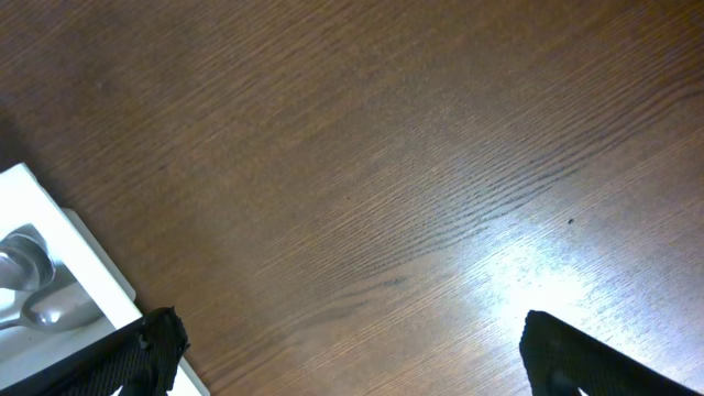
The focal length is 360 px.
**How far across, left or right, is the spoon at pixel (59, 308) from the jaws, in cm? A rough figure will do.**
20cm to the left, approximately.

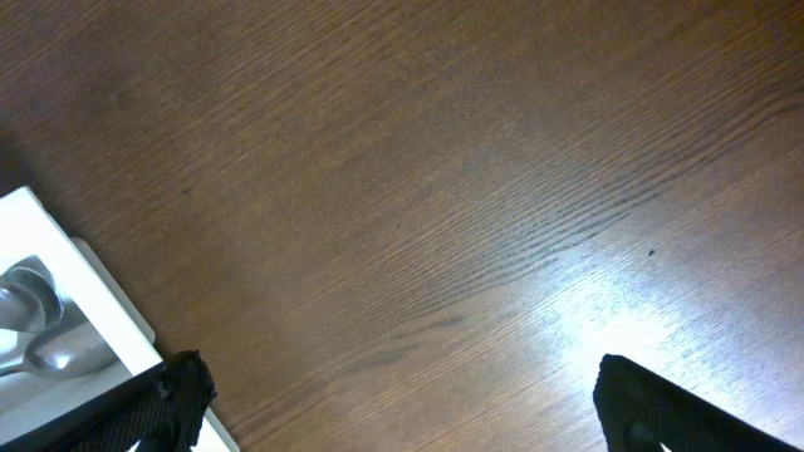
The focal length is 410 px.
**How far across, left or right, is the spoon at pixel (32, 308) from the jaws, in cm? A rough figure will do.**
22cm to the left, approximately.

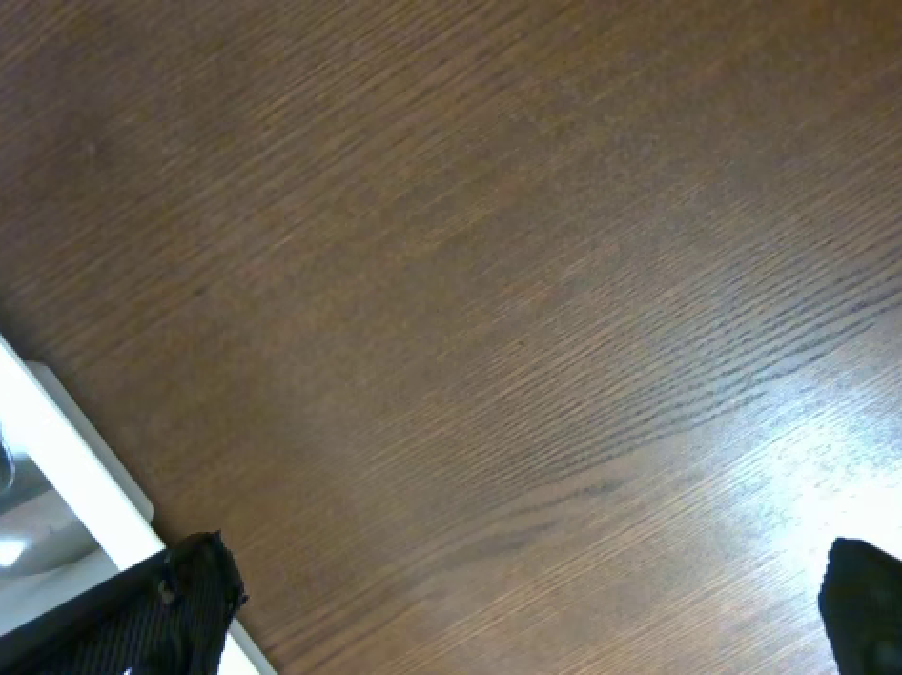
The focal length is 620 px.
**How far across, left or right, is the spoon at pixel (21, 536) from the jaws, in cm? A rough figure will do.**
20cm to the left, approximately.

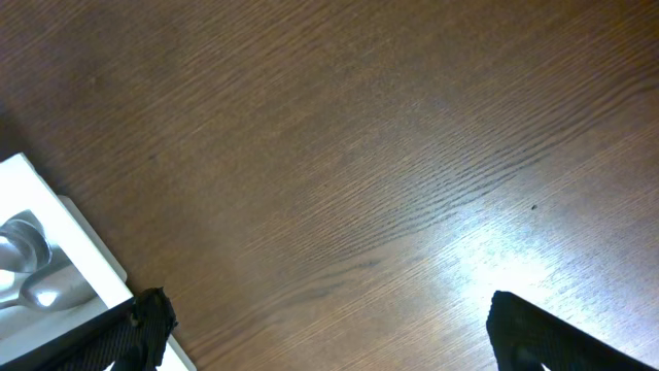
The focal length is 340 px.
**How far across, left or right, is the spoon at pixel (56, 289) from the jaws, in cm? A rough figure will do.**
20cm to the left, approximately.

